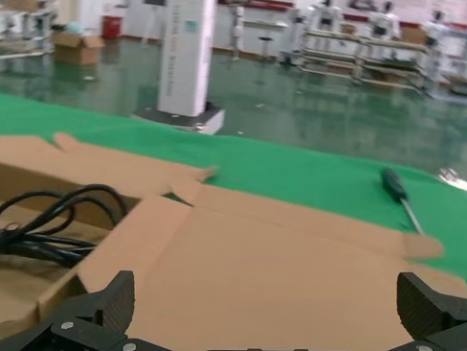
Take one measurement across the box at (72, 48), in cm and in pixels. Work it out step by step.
True size ≈ 58.6 cm
Opposite edges: (55, 46), (99, 52)
Size in the image = √((99 - 55)² + (52 - 46)²) = 44 px
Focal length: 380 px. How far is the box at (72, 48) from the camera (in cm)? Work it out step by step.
Distance from the camera = focal length × true size / size in the image = 380 × 58.6 / 44 = 506.1 cm
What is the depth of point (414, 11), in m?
6.04
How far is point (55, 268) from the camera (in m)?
0.37
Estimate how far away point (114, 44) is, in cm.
676.0
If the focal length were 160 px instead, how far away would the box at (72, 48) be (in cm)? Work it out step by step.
Distance from the camera = focal length × true size / size in the image = 160 × 58.6 / 44 = 213.1 cm
